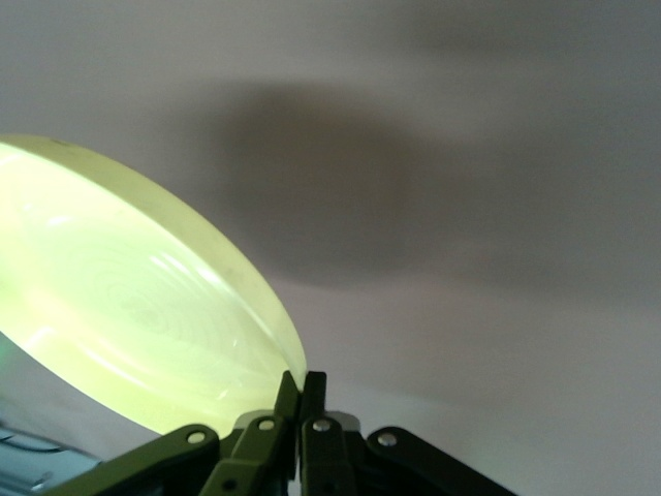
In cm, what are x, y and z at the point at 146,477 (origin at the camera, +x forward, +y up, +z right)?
(9.5, -5.5, -4.5)

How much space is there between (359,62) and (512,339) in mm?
276

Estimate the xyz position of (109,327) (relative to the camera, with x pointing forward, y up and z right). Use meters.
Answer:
(0.195, -0.038, -0.110)

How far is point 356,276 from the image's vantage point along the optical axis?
0.374 m

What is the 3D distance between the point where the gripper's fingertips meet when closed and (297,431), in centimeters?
3.7

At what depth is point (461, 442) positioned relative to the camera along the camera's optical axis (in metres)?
0.480

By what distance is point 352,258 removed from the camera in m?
0.363

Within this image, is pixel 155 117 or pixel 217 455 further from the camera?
pixel 155 117

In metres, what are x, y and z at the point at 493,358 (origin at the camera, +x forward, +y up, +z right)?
(0.388, -0.106, 0.156)

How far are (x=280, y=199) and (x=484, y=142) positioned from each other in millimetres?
170

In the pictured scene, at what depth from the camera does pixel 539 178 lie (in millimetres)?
280

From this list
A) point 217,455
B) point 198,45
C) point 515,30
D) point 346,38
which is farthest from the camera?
point 198,45

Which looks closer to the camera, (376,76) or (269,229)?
(376,76)

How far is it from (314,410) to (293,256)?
258mm

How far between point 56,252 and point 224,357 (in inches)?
3.32

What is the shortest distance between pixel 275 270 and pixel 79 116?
224mm

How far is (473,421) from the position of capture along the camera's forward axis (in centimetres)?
45.0

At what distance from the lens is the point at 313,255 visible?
374 mm

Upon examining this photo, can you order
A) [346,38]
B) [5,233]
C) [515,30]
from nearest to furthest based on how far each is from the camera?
1. [5,233]
2. [515,30]
3. [346,38]

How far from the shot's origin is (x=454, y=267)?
34.0 cm

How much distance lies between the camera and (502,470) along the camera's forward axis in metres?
0.491

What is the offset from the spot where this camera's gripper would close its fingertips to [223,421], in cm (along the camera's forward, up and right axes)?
(4.3, -2.9, -4.6)

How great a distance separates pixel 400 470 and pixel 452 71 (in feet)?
0.788

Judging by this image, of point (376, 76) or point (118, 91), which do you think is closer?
point (376, 76)

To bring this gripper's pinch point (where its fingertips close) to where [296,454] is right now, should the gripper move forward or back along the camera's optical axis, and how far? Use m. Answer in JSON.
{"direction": "back", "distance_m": 0.034}

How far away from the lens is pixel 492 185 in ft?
0.958

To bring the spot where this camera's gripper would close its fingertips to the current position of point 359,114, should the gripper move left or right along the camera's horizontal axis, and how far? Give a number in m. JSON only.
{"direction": "right", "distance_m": 0.030}
